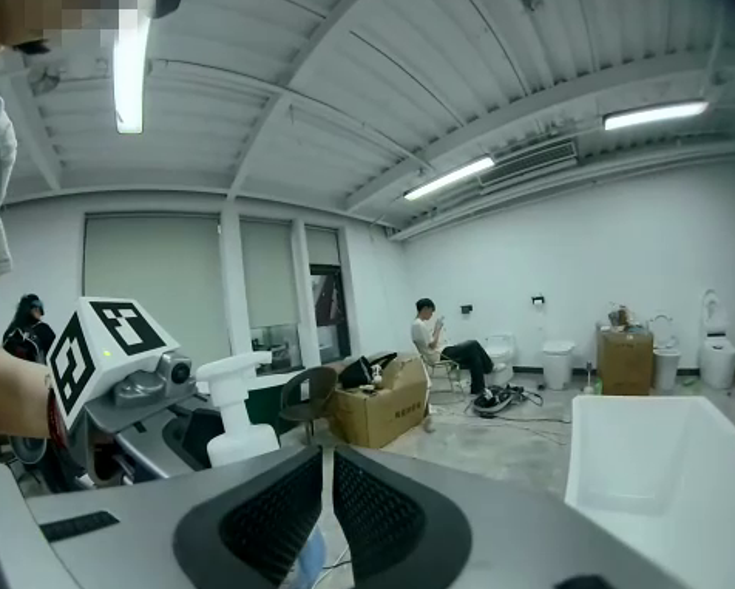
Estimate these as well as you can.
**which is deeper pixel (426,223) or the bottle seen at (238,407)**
pixel (426,223)

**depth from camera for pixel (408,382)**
1.95 m

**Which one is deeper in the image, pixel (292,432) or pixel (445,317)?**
pixel (445,317)

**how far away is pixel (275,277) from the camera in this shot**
2.96 m

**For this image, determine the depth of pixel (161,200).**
1.95 m

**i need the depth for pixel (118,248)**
1.69 m

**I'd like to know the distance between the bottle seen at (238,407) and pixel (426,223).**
4.19 m

